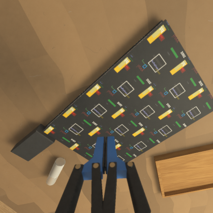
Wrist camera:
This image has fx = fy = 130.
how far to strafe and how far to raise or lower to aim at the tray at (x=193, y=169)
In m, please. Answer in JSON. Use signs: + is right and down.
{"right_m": 0.179, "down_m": 0.154}

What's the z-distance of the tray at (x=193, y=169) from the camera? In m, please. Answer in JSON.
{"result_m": 0.281}

